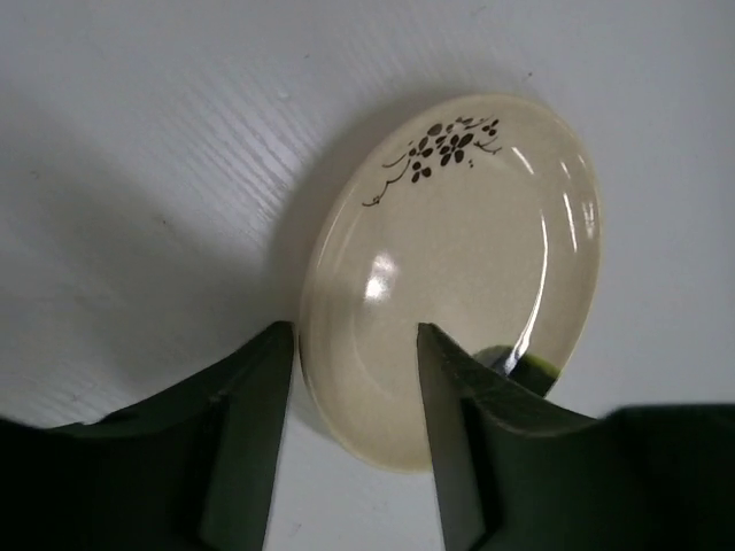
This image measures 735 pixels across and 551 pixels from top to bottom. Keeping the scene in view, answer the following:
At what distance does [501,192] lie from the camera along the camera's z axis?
179mm

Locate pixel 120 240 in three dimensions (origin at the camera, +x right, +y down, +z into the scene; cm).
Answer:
(-6.6, -1.1, 11.7)

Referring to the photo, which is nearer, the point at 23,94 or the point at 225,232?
the point at 23,94

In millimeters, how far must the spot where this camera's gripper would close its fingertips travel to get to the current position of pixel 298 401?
35

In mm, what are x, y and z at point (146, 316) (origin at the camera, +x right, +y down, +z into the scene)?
(-63, 10, 126)

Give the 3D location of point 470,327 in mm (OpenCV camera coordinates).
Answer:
(43, 20, 193)

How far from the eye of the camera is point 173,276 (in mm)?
127

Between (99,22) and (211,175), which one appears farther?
(211,175)

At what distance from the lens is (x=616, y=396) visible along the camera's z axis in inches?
11.50

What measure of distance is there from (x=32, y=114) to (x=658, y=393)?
0.38 metres

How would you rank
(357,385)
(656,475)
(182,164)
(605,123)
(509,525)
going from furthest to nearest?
(605,123) > (357,385) > (182,164) > (509,525) > (656,475)

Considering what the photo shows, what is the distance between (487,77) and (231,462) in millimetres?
152

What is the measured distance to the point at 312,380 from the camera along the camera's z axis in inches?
5.93

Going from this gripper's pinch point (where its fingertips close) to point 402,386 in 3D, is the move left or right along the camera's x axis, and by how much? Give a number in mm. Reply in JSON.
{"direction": "right", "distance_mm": 19}

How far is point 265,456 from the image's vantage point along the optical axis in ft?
0.36

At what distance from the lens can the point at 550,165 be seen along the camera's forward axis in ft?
0.60

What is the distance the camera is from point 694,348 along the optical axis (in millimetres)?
338

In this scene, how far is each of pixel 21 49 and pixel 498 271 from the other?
0.17 metres

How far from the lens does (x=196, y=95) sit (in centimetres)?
11.7

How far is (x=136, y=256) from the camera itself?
0.395ft

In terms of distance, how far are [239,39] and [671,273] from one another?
0.29 metres

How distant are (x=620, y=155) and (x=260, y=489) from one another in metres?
0.22

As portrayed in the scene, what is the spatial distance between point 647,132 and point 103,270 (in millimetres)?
250

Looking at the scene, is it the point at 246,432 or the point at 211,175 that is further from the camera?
the point at 211,175

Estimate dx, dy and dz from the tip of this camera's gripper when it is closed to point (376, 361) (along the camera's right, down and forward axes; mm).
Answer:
(8, 14, 21)

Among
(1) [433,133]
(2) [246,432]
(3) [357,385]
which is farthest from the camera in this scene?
(3) [357,385]

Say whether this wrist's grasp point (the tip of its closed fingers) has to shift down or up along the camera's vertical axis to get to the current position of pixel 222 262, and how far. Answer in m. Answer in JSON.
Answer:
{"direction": "up", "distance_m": 0.022}
